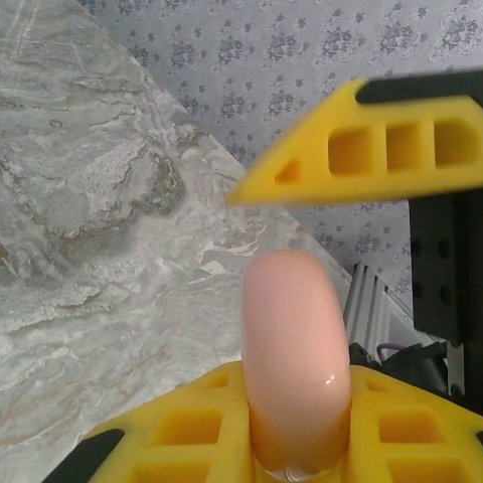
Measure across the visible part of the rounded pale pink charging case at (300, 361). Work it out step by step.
Real size ~ 1.8 cm
Endpoints: (243, 365), (348, 358)
Size in pixels = sqrt((348 - 243)**2 + (365 - 358)**2) = 105 px
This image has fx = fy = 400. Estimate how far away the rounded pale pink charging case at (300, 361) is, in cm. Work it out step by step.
Depth = focal length * real size / size in pixels = 400 * 1.8 / 105 = 6.9 cm
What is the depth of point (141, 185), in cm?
46.5
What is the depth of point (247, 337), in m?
0.070
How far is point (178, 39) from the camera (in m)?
0.641
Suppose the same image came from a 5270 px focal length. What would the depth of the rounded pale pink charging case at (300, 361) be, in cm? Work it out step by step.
Depth = focal length * real size / size in pixels = 5270 * 1.8 / 105 = 90.3 cm
